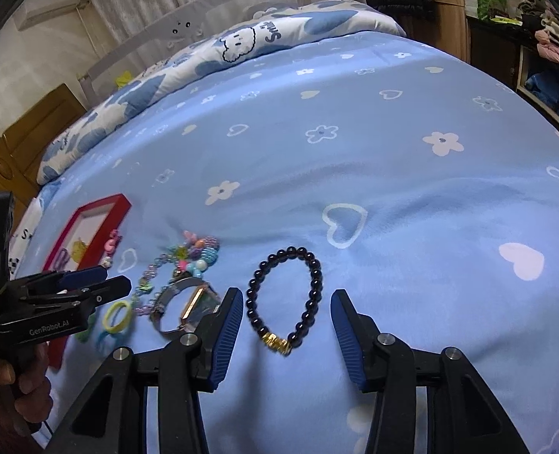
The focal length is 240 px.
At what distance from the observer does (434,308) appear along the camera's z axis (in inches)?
4.30

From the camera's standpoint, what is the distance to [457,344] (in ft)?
0.290

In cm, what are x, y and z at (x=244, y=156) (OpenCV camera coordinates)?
(-4.4, -8.9, 29.2)

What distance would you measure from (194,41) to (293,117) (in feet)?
4.569

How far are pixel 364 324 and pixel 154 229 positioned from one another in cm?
26.0

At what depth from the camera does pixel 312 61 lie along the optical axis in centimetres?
50.8

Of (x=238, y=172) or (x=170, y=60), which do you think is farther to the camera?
(x=170, y=60)

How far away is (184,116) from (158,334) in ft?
1.694

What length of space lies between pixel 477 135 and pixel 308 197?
209 millimetres

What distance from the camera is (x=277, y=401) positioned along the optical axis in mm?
108

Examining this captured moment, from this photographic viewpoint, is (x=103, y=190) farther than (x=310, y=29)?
No

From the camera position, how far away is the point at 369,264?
0.485 feet

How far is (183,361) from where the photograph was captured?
0.061 metres

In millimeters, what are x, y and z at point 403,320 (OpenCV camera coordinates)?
(69, 52, 113)

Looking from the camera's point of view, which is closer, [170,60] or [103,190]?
[103,190]

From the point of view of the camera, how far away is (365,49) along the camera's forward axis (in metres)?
0.484

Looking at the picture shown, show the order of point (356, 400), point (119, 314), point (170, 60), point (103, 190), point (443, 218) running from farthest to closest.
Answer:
point (170, 60), point (103, 190), point (119, 314), point (443, 218), point (356, 400)

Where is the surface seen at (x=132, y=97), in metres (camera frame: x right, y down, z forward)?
(-0.648, -0.573, 0.786)

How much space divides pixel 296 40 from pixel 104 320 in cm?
99.0

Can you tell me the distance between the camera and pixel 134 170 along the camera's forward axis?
414 mm

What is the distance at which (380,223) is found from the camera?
165mm

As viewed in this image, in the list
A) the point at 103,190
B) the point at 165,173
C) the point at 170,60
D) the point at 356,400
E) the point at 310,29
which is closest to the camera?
the point at 356,400

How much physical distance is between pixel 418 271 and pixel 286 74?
1.726 feet
